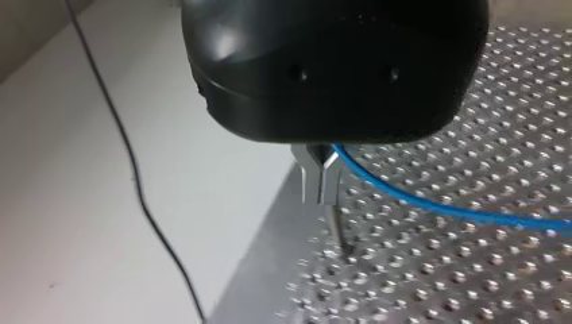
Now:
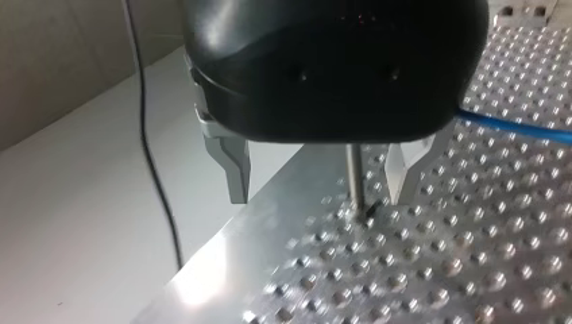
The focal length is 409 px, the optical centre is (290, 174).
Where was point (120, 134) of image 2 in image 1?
[62, 102]
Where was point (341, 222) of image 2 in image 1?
[329, 260]
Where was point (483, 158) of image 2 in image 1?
[435, 185]
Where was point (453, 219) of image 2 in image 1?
[416, 250]
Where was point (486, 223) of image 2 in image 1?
[441, 252]
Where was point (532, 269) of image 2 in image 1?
[477, 293]
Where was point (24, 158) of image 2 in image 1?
out of view
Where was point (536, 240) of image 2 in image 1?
[479, 266]
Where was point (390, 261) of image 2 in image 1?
[373, 294]
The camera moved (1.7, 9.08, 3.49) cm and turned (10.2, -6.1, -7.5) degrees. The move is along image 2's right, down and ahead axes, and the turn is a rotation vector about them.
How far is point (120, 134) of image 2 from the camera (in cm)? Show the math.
Match in image 1: (62, 102)
Lens distortion: small
With the camera's turn undone = (62, 102) rotated by (-10.2, 6.1, 7.5) degrees = (126, 153)
Disparity in y = 153 - 134 = 19 px
Pixels from centre = 153 - 174 = -21 px
Depth = (focal length * move down - pixels from centre * move ahead) / disparity = (409 * 9.08 - (-21) * 3.49) / 19 = (3713.72 - (-73.29)) / 19 = 3787.01 / 19 = 199.3 cm
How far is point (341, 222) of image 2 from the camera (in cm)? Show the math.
Match in image 1: (329, 260)
Lens distortion: small
With the camera's turn undone = (329, 260) rotated by (-10.2, 6.1, 7.5) degrees = (360, 349)
Disparity in y = 349 - 222 = 127 px
Pixels from centre = 349 - 174 = 175 px
Depth = (focal length * move down - pixels from centre * move ahead) / disparity = (409 * 9.08 - 175 * 3.49) / 127 = (3713.72 - 610.75) / 127 = 3102.97 / 127 = 24.4 cm
